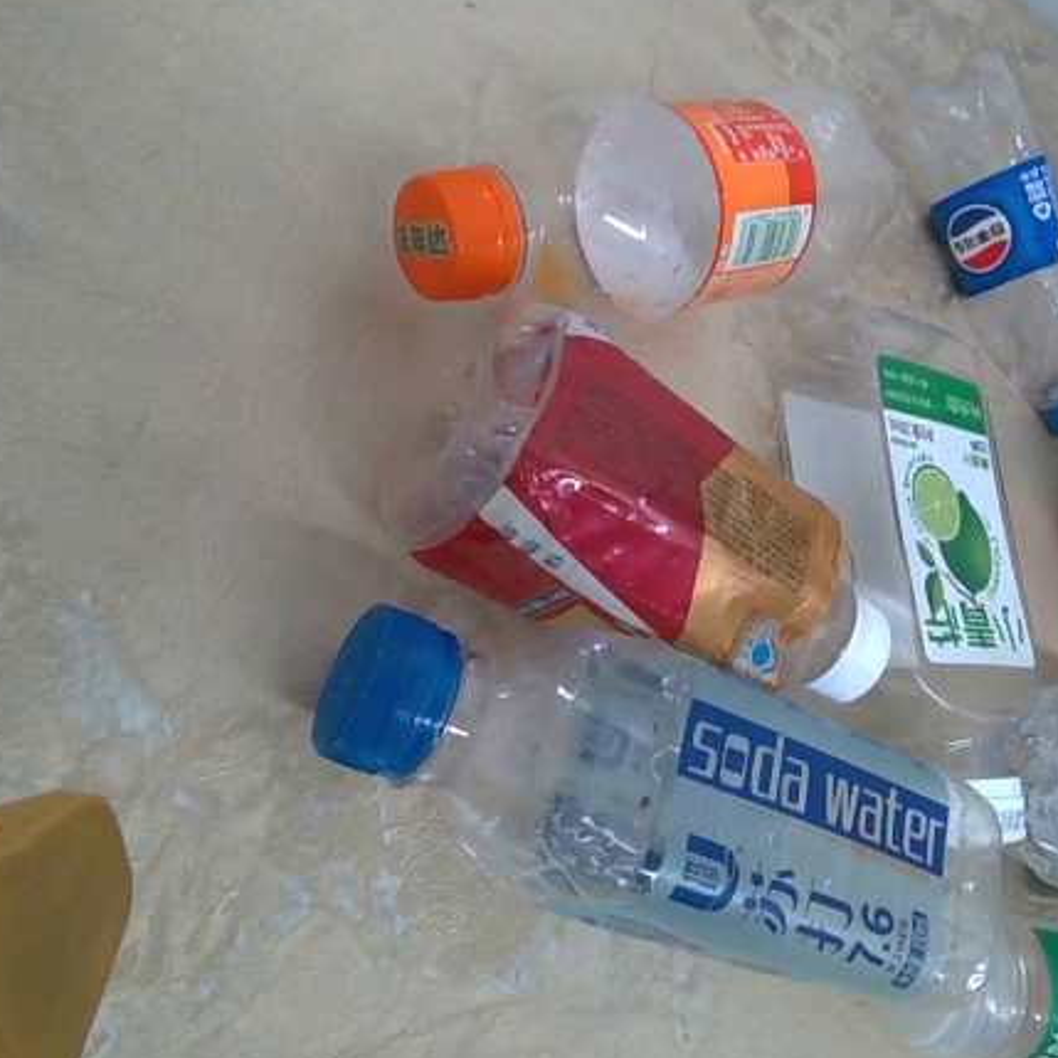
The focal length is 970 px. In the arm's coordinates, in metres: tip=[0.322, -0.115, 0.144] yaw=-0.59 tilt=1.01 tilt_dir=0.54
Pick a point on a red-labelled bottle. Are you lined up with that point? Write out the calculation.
Red-labelled bottle: pixel (622, 506)
Going straight down, the gripper lands at: (229, 856)
Error right in the picture ≈ 0.053 m
Error up in the picture ≈ 0.067 m
Picture right, in the arm's axes = (cos(yaw), sin(yaw)) = (cos(-0.59), sin(-0.59)) = (0.831, -0.556)
Picture up, in the arm's axes = (-sin(yaw), cos(yaw)) = (0.556, 0.831)
Move = error right × picture right + error up × picture up = 0.053 × (0.831, -0.556) + 0.067 × (0.556, 0.831) = (0.081, 0.026) m
Goal = tip + move = (0.322, -0.115) + (0.081, 0.026) = (0.403, -0.089) m
Distance to move = √(0.081² + 0.026²) = 0.085 m
Lined up (within 0.02 m)? 0.085 ≥ 0.02, so no
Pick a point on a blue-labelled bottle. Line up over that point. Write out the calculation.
Blue-labelled bottle: pixel (1014, 235)
Going straight down, the gripper lands at: (229, 856)
Error right in the picture ≈ 0.248 m
Error up in the picture ≈ 0.228 m
Picture right, in the arm's axes = (cos(yaw), sin(yaw)) = (cos(-0.59), sin(-0.59)) = (0.831, -0.556)
Picture up, in the arm's axes = (-sin(yaw), cos(yaw)) = (0.556, 0.831)
Move = error right × picture right + error up × picture up = 0.248 × (0.831, -0.556) + 0.228 × (0.556, 0.831) = (0.333, 0.052) m
Goal = tip + move = (0.322, -0.115) + (0.333, 0.052) = (0.655, -0.063) m
Distance to move = √(0.333² + 0.052²) = 0.337 m
Lined up already (within 0.02 m)? 0.337 ≥ 0.02, so no
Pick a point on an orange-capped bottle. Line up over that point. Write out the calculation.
Orange-capped bottle: pixel (644, 198)
Going straight down, the gripper lands at: (229, 856)
Error right in the picture ≈ 0.061 m
Error up in the picture ≈ 0.150 m
Picture right, in the arm's axes = (cos(yaw), sin(yaw)) = (cos(-0.59), sin(-0.59)) = (0.831, -0.556)
Picture up, in the arm's axes = (-sin(yaw), cos(yaw)) = (0.556, 0.831)
Move = error right × picture right + error up × picture up = 0.061 × (0.831, -0.556) + 0.150 × (0.556, 0.831) = (0.134, 0.091) m
Goal = tip + move = (0.322, -0.115) + (0.134, 0.091) = (0.456, -0.024) m
Distance to move = √(0.134² + 0.091²) = 0.162 m
Lined up already (within 0.02 m)? 0.162 ≥ 0.02, so no
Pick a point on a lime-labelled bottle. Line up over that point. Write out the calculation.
Lime-labelled bottle: pixel (950, 506)
Going straight down, the gripper lands at: (229, 856)
Error right in the picture ≈ 0.185 m
Error up in the picture ≈ 0.102 m
Picture right, in the arm's axes = (cos(yaw), sin(yaw)) = (cos(-0.59), sin(-0.59)) = (0.831, -0.556)
Picture up, in the arm's axes = (-sin(yaw), cos(yaw)) = (0.556, 0.831)
Move = error right × picture right + error up × picture up = 0.185 × (0.831, -0.556) + 0.102 × (0.556, 0.831) = (0.210, -0.018) m
Goal = tip + move = (0.322, -0.115) + (0.210, -0.018) = (0.532, -0.133) m
Distance to move = √(0.210² + (-0.018)²) = 0.211 m
Lined up already (within 0.02 m)? 0.211 ≥ 0.02, so no
